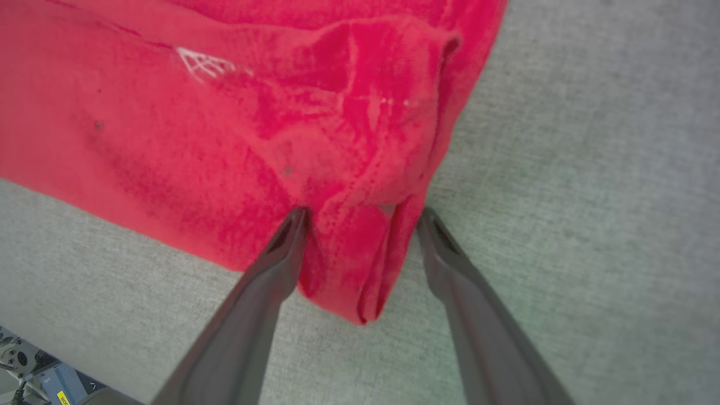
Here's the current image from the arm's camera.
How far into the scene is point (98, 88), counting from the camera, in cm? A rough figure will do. Estimated at 10 centimetres.
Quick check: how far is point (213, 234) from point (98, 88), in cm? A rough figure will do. I get 7 centimetres.
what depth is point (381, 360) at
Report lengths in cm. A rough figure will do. 10 centimetres or so.
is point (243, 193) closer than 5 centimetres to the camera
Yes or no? No
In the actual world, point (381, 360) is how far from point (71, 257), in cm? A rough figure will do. I'd say 15 centimetres.
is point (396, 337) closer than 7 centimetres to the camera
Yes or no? No
